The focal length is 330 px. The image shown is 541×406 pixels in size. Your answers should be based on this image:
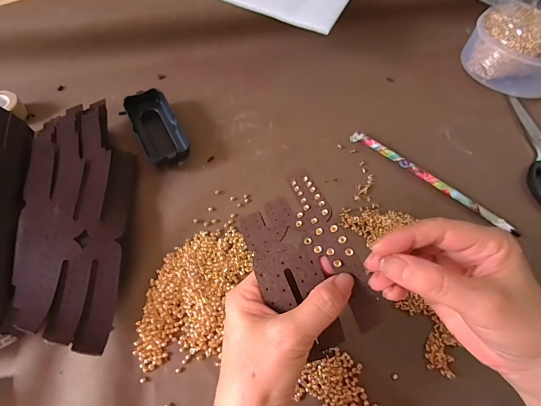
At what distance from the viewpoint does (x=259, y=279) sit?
0.225 m

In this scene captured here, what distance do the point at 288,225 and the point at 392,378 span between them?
0.543ft

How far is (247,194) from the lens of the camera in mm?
368

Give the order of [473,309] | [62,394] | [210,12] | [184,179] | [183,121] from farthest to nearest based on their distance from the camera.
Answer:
1. [210,12]
2. [183,121]
3. [184,179]
4. [62,394]
5. [473,309]

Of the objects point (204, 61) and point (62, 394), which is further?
point (204, 61)

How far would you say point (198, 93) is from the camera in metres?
0.445

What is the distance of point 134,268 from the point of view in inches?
11.89

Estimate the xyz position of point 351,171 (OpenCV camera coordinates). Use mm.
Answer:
(94, -37, 400)

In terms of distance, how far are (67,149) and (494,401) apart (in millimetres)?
461

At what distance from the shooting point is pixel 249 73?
0.468m

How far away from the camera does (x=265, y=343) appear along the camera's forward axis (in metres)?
0.196

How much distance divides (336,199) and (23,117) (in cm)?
40.3

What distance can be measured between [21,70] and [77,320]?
1.224ft

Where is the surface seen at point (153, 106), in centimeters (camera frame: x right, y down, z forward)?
(-15.1, -12.5, 40.8)

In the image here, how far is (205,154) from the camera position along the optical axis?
0.390m

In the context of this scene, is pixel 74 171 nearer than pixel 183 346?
No

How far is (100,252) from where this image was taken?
0.285 meters

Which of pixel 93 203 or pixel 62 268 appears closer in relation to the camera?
pixel 62 268

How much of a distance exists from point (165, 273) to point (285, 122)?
247mm

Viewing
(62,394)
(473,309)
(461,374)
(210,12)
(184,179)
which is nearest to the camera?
(473,309)

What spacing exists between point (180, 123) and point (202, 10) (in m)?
0.176

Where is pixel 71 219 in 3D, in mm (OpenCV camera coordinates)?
(-190, 16, 292)

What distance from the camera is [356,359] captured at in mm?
293
